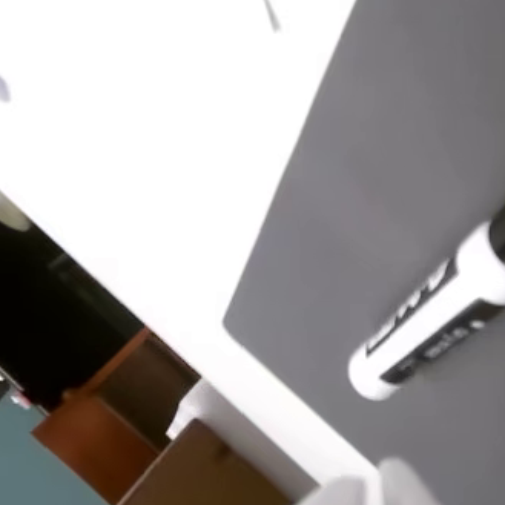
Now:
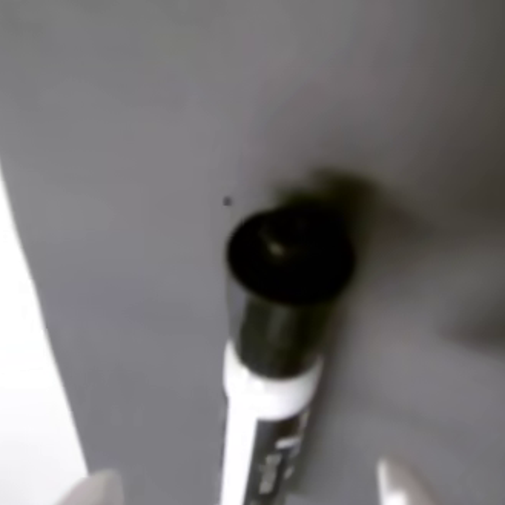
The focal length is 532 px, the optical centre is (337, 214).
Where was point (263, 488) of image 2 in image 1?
[430, 352]
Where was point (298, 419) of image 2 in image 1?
[502, 310]
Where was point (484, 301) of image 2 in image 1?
out of view
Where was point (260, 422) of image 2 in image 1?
[478, 301]
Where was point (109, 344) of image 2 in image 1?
[332, 199]
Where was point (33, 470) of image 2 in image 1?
[181, 276]
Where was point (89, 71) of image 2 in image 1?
out of view
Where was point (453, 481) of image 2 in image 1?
out of view
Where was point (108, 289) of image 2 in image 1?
[364, 155]
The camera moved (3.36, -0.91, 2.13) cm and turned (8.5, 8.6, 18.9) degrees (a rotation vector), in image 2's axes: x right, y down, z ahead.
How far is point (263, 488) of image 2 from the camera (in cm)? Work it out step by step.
Match in image 1: (430, 352)
Lens distortion: small
With the camera's turn undone = (430, 352) rotated by (-8.5, -8.6, -18.9) degrees = (407, 409)
Disparity in x = 407 - 263 = 144 px
Pixels from centre = 407 - 337 = 70 px
Depth = (focal length · move right - pixels from centre · move ahead) / disparity = (532 · 3.36 - 70 · 2.13) / 144 = (1787.52 - 149.1) / 144 = 1638.42 / 144 = 11.4 cm
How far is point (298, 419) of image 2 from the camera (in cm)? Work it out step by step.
Match in image 1: (502, 310)
Lens distortion: small
With the camera's turn undone = (502, 310) rotated by (-8.5, -8.6, -18.9) degrees = (457, 341)
Disparity in x = 457 - 298 = 159 px
Pixels from centre = 457 - 337 = 120 px
Depth = (focal length · move right - pixels from centre · move ahead) / disparity = (532 · 3.36 - 120 · 2.13) / 159 = (1787.52 - 255.6) / 159 = 1531.92 / 159 = 9.6 cm
